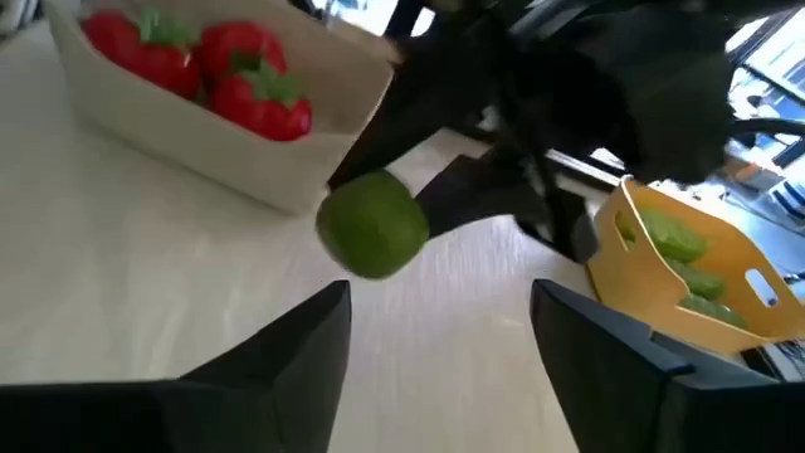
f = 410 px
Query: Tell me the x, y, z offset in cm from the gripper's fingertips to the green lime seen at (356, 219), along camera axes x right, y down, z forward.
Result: (-2.9, -2.1, 3.6)
